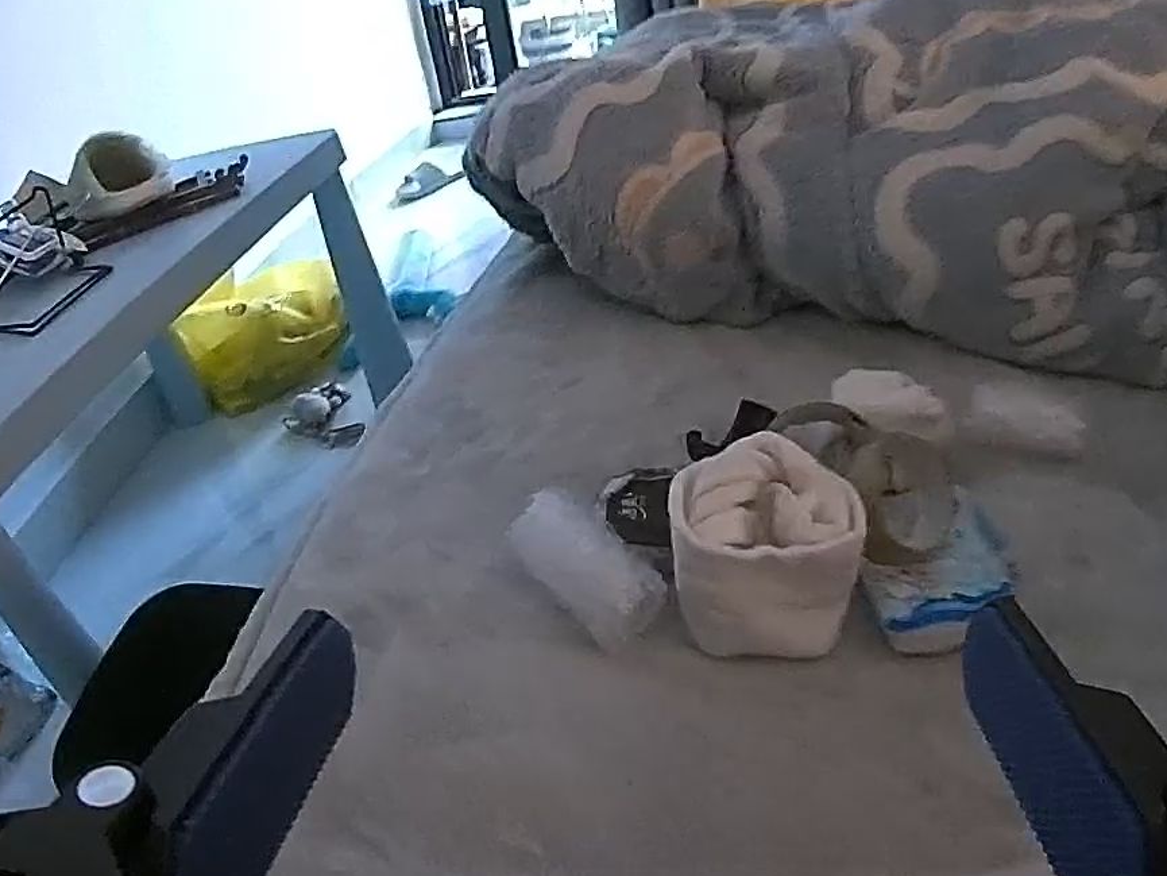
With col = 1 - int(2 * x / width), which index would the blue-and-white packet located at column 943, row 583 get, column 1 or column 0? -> Column 0.
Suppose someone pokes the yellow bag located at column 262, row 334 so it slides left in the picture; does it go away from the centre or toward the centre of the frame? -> Away from the centre.
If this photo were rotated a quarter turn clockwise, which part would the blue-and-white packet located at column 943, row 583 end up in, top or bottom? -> Bottom.
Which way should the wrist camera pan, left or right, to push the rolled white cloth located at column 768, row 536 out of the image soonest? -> Left.
